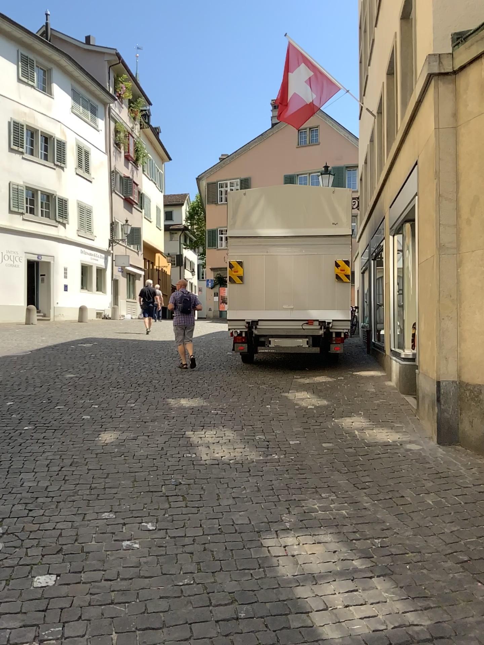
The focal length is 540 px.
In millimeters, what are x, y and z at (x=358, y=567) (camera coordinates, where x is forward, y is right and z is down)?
(2951, 632, 1354)

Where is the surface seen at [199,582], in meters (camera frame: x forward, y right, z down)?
(2.77, -0.23, 1.35)

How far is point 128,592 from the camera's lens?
8.77 ft

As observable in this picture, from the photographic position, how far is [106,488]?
3984mm

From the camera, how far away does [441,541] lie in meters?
3.23

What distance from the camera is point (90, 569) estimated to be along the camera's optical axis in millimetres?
2865

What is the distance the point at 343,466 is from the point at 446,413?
116 centimetres

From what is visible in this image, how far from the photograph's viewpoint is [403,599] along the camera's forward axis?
8.71 ft

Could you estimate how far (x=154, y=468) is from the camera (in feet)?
14.5

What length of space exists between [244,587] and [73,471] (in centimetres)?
213

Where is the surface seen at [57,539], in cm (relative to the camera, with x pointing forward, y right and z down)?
(319, -110, 130)

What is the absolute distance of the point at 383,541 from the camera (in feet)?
10.6

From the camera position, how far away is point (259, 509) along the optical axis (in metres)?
3.68

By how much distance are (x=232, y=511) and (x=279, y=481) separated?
2.18 ft

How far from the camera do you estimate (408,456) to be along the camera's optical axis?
15.4ft
